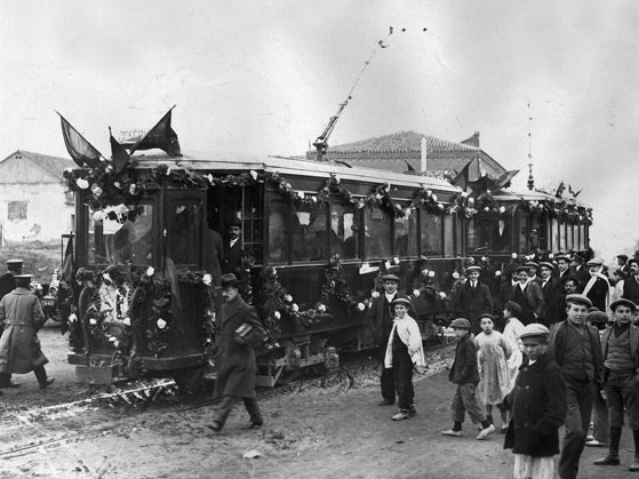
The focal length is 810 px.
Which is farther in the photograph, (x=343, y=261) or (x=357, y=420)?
(x=343, y=261)

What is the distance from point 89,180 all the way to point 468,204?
1005 cm

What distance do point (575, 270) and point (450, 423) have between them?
5.34 meters

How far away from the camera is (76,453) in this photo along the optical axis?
8.27 metres

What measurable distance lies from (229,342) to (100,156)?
341 centimetres

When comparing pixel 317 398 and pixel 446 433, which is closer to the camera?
pixel 446 433

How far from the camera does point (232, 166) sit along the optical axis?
1137cm

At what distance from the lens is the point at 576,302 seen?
7960 mm

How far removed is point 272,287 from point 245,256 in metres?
0.62

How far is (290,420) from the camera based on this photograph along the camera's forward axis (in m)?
10.1

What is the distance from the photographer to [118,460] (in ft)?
26.5

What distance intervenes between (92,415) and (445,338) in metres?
9.87

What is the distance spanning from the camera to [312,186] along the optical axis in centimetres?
1282

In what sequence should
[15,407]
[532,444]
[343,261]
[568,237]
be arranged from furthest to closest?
[568,237], [343,261], [15,407], [532,444]

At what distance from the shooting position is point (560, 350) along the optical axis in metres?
7.83

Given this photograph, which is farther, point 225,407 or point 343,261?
point 343,261

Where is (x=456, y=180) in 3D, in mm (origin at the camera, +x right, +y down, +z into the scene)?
(3294, -1429, 19554)

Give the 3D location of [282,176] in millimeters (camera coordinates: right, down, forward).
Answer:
(-542, -930, 11956)

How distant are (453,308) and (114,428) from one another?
5.74 m

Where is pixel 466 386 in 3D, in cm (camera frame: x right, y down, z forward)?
(169, 169, 931)

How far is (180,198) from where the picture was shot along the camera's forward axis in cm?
1079

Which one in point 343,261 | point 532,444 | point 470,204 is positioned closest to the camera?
point 532,444

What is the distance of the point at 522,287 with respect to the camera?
13.1 m
